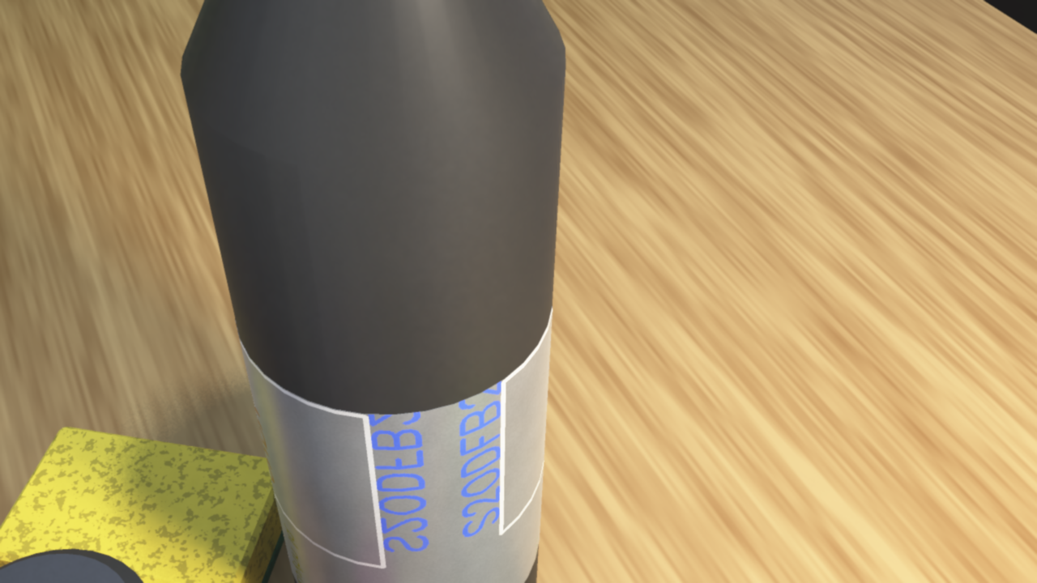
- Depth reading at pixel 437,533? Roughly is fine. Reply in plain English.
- Looks like 12 inches.
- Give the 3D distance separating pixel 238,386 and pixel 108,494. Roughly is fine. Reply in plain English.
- Just about 4 inches.
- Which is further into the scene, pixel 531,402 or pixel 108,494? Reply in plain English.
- Pixel 108,494 is further away.
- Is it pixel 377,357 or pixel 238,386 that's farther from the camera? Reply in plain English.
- Pixel 238,386, it's more distant.
